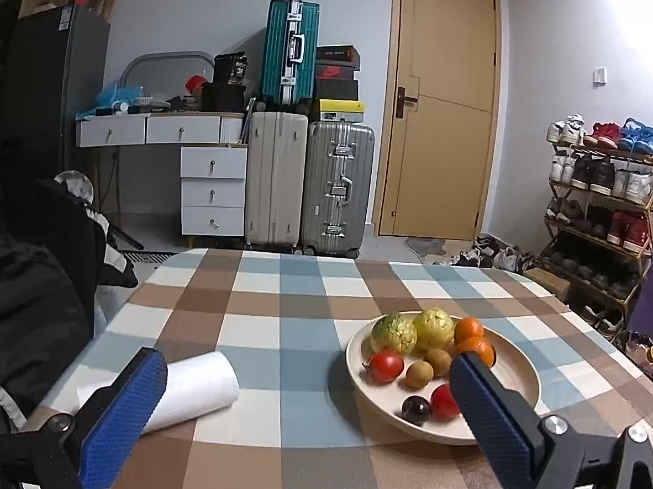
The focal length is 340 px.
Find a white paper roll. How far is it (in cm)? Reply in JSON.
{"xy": [201, 384], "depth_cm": 22.4}
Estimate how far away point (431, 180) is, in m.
2.288
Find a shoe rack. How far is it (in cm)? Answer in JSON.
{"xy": [560, 195], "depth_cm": 151.4}
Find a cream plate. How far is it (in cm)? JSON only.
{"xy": [514, 370], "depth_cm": 29.0}
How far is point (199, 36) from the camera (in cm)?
178.2
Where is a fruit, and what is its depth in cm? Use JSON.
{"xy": [394, 333], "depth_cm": 30.4}
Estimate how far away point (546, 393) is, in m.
0.266
